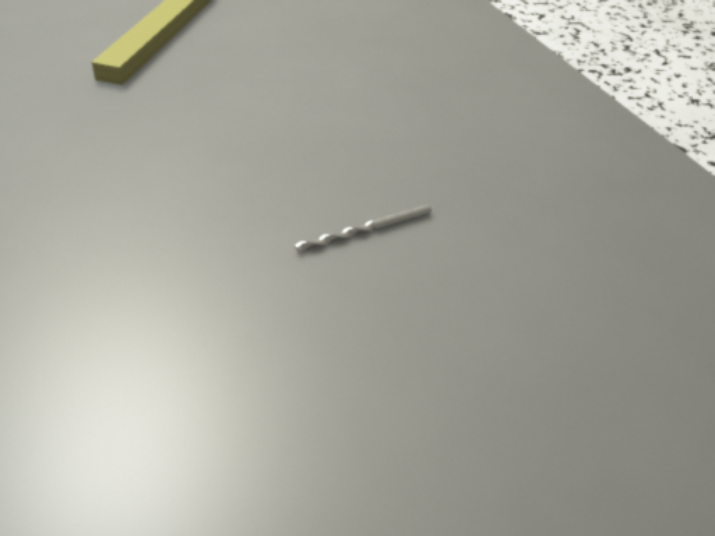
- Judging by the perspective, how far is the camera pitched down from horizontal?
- About 42°.
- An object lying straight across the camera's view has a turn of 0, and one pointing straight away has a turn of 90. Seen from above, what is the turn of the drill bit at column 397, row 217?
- About 30°.
